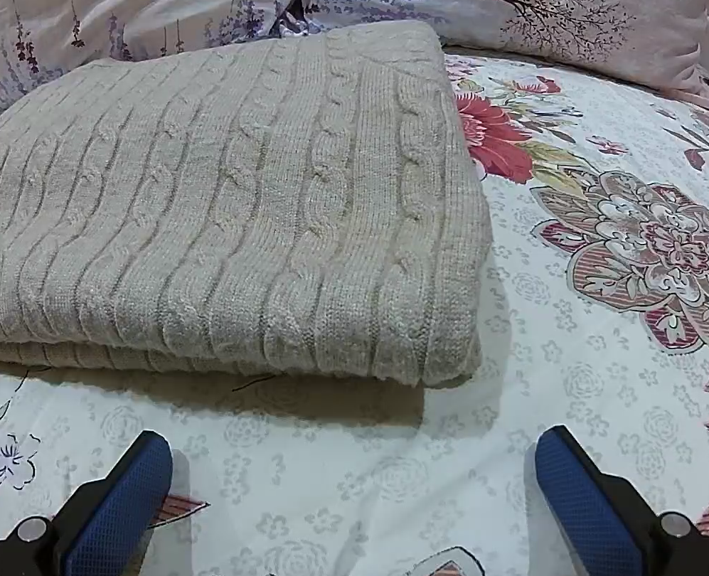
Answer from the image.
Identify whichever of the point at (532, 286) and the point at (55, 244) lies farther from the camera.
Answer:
point at (532, 286)
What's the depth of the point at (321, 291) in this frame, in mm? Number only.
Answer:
105
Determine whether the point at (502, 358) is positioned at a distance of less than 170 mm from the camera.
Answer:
yes
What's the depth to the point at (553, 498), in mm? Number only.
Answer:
92
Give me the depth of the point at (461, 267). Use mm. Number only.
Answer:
102
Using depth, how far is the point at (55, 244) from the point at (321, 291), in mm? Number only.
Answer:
90
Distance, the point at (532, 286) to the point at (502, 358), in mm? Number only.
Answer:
36
